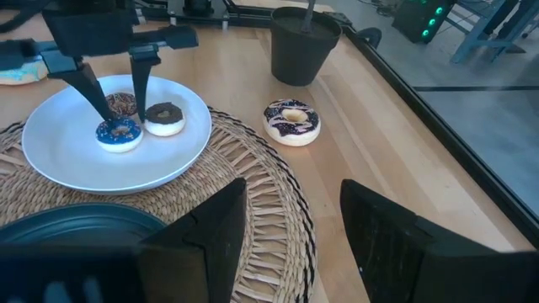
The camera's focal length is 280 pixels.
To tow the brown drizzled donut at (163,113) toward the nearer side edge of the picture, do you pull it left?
yes

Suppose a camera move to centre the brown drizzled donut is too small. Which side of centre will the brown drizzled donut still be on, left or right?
left

